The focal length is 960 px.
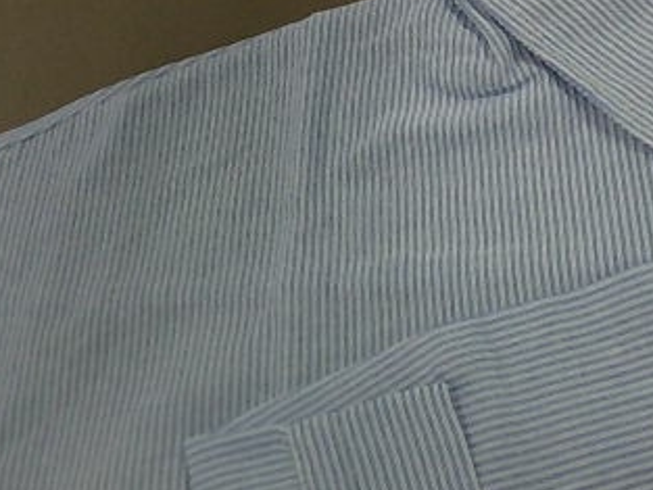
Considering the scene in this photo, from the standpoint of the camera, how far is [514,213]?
277 mm

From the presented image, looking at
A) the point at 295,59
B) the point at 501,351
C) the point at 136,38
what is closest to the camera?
the point at 501,351

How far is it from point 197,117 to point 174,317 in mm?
68

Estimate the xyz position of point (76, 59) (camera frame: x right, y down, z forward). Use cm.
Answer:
(-8.7, -6.6, 34.8)

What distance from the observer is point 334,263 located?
0.29 m

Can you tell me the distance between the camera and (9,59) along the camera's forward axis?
1.171 ft

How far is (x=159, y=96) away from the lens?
0.33m

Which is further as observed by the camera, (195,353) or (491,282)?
(195,353)

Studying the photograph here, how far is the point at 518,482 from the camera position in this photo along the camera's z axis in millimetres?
247

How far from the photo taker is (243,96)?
320 mm

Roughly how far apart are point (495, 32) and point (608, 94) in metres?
0.04

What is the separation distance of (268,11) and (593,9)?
0.11 metres

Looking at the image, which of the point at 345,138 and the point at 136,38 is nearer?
the point at 345,138

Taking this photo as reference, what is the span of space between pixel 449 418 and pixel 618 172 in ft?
0.28

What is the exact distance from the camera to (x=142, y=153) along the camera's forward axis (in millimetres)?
323

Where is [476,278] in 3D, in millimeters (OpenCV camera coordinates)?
(42, 10, 271)

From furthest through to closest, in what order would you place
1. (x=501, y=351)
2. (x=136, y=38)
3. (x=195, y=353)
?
(x=136, y=38) → (x=195, y=353) → (x=501, y=351)

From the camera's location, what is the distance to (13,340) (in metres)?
0.31

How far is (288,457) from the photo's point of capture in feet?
0.88

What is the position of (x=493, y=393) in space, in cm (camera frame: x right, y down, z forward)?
(4.4, 3.9, 25.7)

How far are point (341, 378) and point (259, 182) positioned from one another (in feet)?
0.23

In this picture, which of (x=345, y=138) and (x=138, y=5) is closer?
(x=345, y=138)

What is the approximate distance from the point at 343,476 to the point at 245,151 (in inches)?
4.27
